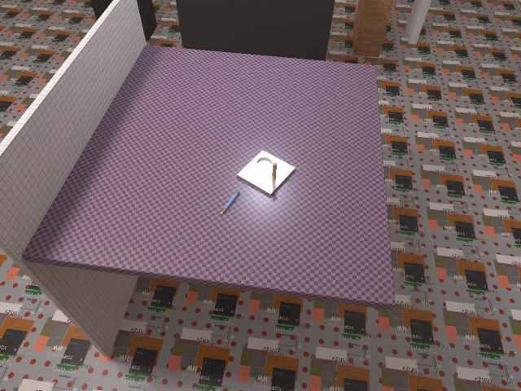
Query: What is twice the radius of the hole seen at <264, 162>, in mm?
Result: 44 millimetres
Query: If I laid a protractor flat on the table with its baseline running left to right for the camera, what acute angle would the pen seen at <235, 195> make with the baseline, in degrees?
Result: 61°
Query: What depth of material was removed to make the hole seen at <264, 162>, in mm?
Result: 9 millimetres
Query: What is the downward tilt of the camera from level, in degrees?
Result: 51°
